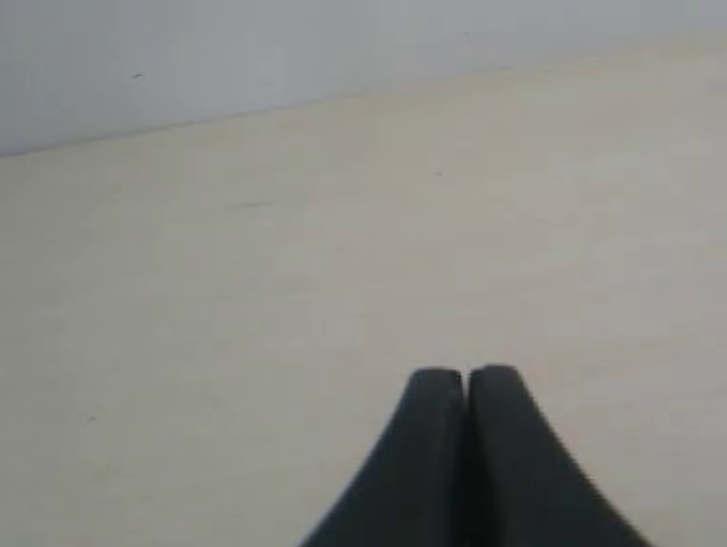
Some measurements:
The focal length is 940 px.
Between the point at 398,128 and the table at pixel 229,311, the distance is 8 in.
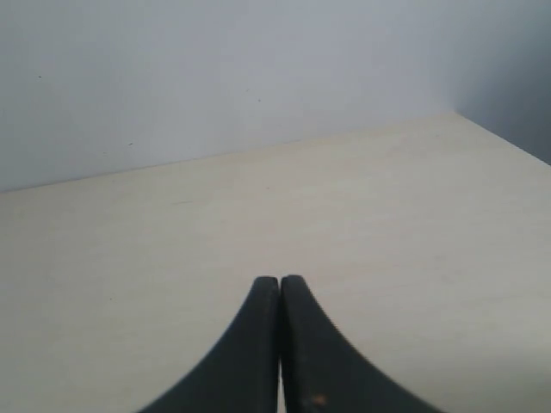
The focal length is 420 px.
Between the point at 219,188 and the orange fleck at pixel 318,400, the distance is 22 in.
